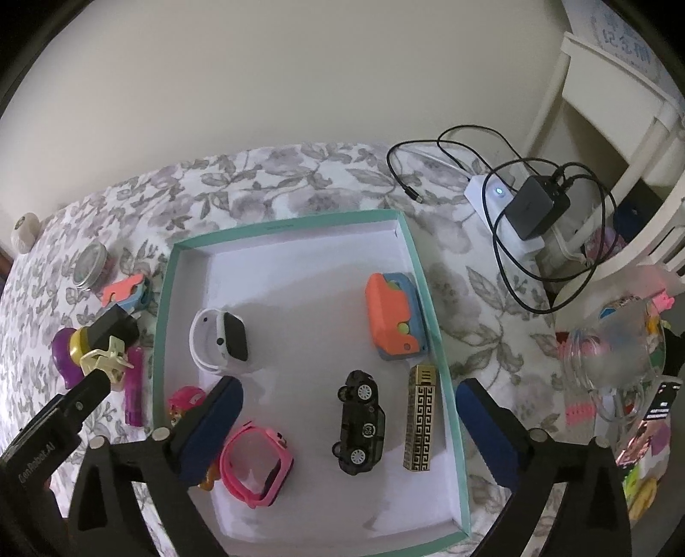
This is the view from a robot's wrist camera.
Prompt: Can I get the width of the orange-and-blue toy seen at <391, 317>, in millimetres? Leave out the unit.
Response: 44

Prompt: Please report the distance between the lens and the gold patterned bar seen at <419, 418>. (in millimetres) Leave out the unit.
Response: 168

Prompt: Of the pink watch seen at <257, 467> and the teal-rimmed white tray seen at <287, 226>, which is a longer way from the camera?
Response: teal-rimmed white tray

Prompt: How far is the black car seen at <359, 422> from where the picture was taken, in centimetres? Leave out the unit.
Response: 15.7

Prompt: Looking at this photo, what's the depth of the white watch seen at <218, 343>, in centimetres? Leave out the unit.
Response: 17.3

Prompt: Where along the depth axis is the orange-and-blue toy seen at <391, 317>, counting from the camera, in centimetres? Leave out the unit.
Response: 19.8

